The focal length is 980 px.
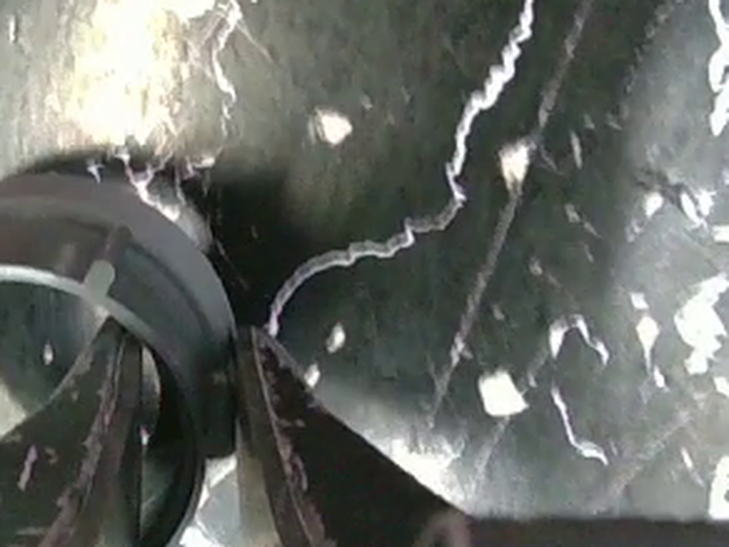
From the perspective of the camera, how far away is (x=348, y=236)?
152 millimetres

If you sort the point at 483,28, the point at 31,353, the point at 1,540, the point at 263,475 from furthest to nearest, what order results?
the point at 31,353 > the point at 483,28 > the point at 263,475 > the point at 1,540

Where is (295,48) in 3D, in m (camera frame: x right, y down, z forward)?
(-0.010, -0.033, 0.144)

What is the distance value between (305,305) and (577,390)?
0.04 metres

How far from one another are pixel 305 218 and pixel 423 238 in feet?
0.06

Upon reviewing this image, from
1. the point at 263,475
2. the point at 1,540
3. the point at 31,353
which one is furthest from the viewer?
the point at 31,353

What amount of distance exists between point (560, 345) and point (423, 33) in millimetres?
51

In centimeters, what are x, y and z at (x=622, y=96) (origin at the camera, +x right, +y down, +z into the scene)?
(3.5, -2.5, 14.2)

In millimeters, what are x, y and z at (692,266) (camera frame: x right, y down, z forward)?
(46, -1, 148)

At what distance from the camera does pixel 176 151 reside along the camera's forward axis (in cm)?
15.1

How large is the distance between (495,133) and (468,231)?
1.5 centimetres

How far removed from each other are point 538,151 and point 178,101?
0.177 ft

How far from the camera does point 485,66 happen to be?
0.14m

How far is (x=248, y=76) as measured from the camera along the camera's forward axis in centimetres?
14.6

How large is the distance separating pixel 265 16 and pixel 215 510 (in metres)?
0.08

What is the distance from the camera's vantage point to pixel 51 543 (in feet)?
0.23

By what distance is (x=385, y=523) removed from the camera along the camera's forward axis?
0.08 meters

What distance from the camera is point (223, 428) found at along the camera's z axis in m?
0.14

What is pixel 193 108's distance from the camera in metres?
0.15

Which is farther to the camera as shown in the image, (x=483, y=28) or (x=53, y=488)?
(x=483, y=28)

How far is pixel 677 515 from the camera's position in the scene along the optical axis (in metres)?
0.16

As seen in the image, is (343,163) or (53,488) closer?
(53,488)
